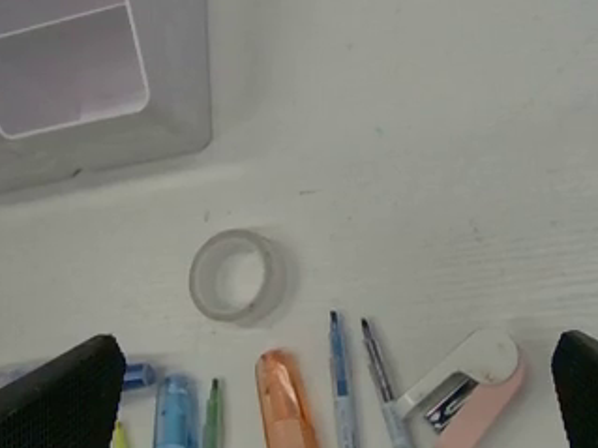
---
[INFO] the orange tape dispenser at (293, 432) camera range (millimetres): 375
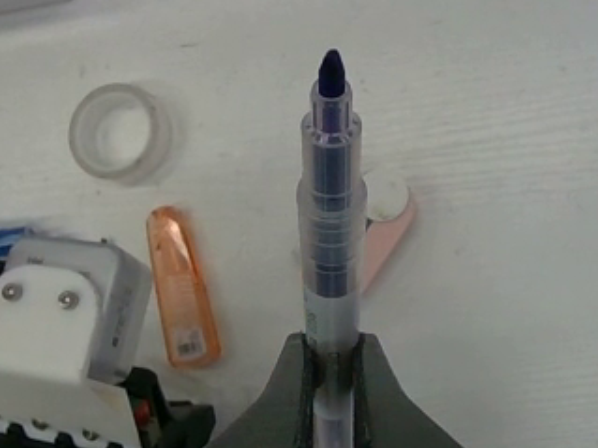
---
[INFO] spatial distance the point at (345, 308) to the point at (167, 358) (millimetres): 281
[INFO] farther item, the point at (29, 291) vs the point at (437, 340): point at (437, 340)
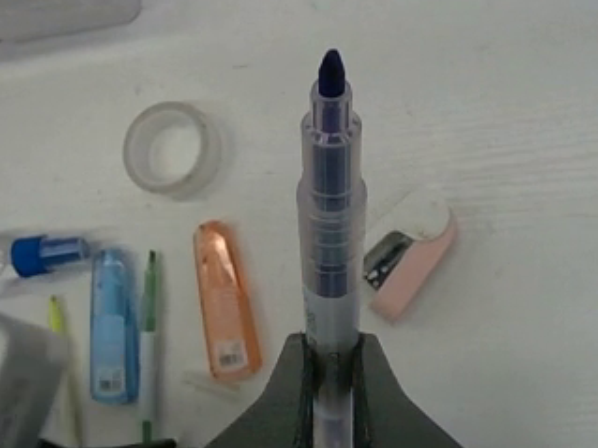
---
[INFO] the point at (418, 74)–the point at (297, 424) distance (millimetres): 320
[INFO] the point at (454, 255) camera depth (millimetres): 378
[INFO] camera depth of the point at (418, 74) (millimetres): 392
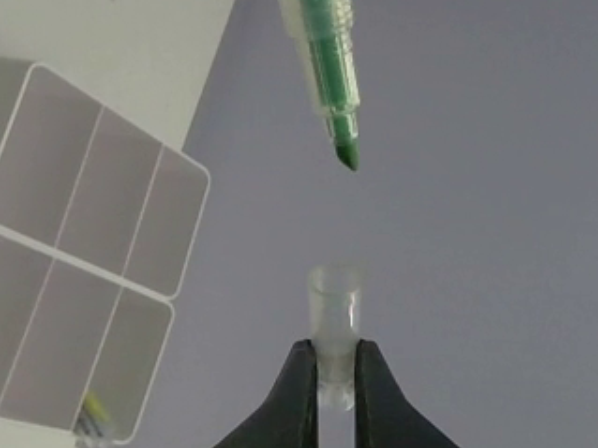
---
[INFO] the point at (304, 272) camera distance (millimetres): 800
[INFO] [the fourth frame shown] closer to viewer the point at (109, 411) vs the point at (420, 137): point at (109, 411)
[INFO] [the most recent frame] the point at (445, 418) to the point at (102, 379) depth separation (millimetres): 239
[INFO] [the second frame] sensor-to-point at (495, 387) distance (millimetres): 362
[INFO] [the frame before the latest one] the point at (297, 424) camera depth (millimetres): 96
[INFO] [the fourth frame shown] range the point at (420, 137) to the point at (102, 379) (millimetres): 489
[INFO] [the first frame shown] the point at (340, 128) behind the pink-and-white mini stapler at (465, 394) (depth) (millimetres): 77
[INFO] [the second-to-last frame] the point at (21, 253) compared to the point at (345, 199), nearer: point at (345, 199)
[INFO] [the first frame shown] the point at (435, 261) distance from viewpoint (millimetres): 377
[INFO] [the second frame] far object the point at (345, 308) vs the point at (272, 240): point at (272, 240)
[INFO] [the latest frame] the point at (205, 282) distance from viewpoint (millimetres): 810
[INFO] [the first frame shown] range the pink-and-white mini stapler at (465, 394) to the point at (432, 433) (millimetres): 36
